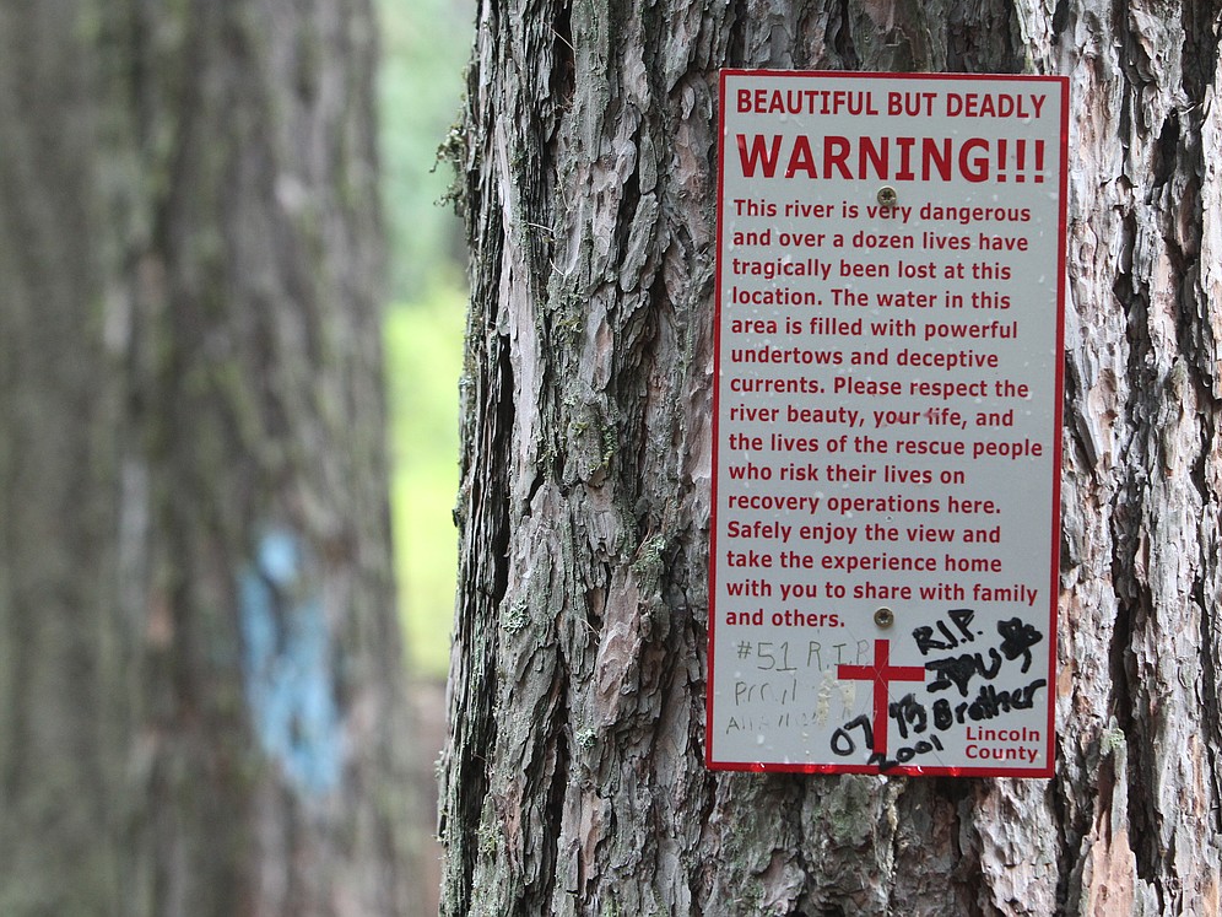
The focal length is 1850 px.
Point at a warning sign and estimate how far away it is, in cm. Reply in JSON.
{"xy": [886, 422], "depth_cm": 93.1}
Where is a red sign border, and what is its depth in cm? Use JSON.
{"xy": [1060, 408], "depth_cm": 92.9}
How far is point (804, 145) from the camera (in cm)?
92.8
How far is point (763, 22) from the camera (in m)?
0.924
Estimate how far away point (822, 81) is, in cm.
92.3
